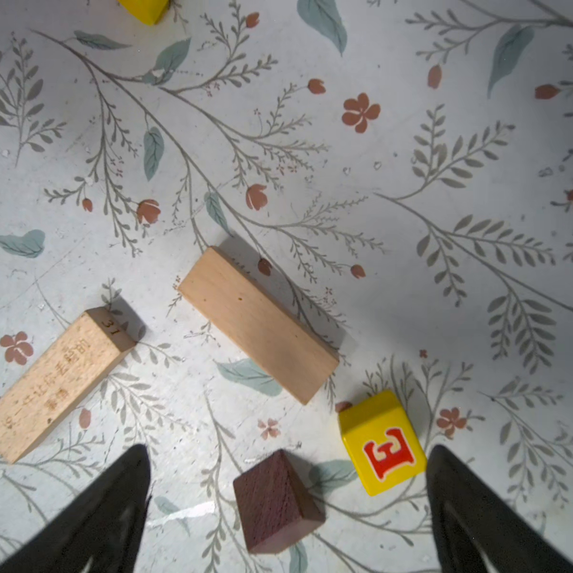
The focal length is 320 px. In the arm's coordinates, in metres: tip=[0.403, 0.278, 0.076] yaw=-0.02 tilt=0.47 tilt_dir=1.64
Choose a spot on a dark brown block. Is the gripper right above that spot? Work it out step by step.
Dark brown block: pixel (278, 510)
Going straight down, the gripper lands at: (290, 401)
Offset right in the image ≈ -0.005 m
Offset up in the image ≈ -0.046 m
Image right, in the arm's axes = (cos(yaw), sin(yaw)) = (cos(-0.02), sin(-0.02)) = (1.000, -0.020)
Image up, in the arm's axes = (-sin(yaw), cos(yaw)) = (0.020, 1.000)
Move = offset right × image right + offset up × image up = -0.005 × (1.000, -0.020) + (-0.046) × (0.020, 1.000) = (-0.006, -0.046) m
Goal = tip + move = (0.403, 0.278) + (-0.006, -0.046) = (0.397, 0.232) m
Distance to move = √((-0.006)² + (-0.046)²) = 0.046 m
Lined up (within 0.02 m)? 0.046 ≥ 0.02, so no
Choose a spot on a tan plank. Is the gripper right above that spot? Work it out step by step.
Tan plank: pixel (230, 299)
Going straight down, the gripper lands at: (290, 401)
Offset right in the image ≈ -0.026 m
Offset up in the image ≈ 0.042 m
Image right, in the arm's axes = (cos(yaw), sin(yaw)) = (cos(-0.02), sin(-0.02)) = (1.000, -0.020)
Image up, in the arm's axes = (-sin(yaw), cos(yaw)) = (0.020, 1.000)
Move = offset right × image right + offset up × image up = -0.026 × (1.000, -0.020) + 0.042 × (0.020, 1.000) = (-0.025, 0.043) m
Goal = tip + move = (0.403, 0.278) + (-0.025, 0.043) = (0.378, 0.321) m
Distance to move = √((-0.025)² + 0.043²) = 0.050 m
Lined up (within 0.02 m)? 0.050 ≥ 0.02, so no
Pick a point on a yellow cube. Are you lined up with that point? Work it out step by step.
Yellow cube: pixel (376, 430)
Going straight down, the gripper lands at: (290, 401)
Offset right in the image ≈ 0.037 m
Offset up in the image ≈ -0.009 m
Image right, in the arm's axes = (cos(yaw), sin(yaw)) = (cos(-0.02), sin(-0.02)) = (1.000, -0.020)
Image up, in the arm's axes = (-sin(yaw), cos(yaw)) = (0.020, 1.000)
Move = offset right × image right + offset up × image up = 0.037 × (1.000, -0.020) + (-0.009) × (0.020, 1.000) = (0.037, -0.010) m
Goal = tip + move = (0.403, 0.278) + (0.037, -0.010) = (0.440, 0.268) m
Distance to move = √(0.037² + (-0.010)²) = 0.038 m
Lined up (within 0.02 m)? 0.038 ≥ 0.02, so no
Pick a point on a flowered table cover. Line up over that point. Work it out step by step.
Flowered table cover: pixel (478, 175)
Going straight down, the gripper lands at: (290, 401)
Offset right in the image ≈ 0.087 m
Offset up in the image ≈ 0.096 m
Image right, in the arm's axes = (cos(yaw), sin(yaw)) = (cos(-0.02), sin(-0.02)) = (1.000, -0.020)
Image up, in the arm's axes = (-sin(yaw), cos(yaw)) = (0.020, 1.000)
Move = offset right × image right + offset up × image up = 0.087 × (1.000, -0.020) + 0.096 × (0.020, 1.000) = (0.089, 0.094) m
Goal = tip + move = (0.403, 0.278) + (0.089, 0.094) = (0.492, 0.372) m
Distance to move = √(0.089² + 0.094²) = 0.129 m
Already lined up (within 0.02 m)? 0.129 ≥ 0.02, so no
